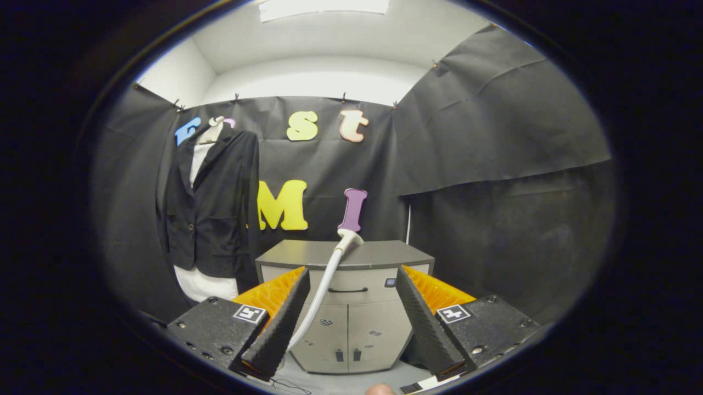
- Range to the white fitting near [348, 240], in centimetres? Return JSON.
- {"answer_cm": 56.1}
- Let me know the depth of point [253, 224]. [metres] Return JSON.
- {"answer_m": 0.539}
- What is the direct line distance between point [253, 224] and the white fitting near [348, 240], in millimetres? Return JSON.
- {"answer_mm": 340}
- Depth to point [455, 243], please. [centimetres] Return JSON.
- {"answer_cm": 62.1}
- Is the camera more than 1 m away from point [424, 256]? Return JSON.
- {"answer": false}
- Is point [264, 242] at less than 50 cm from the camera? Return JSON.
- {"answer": false}
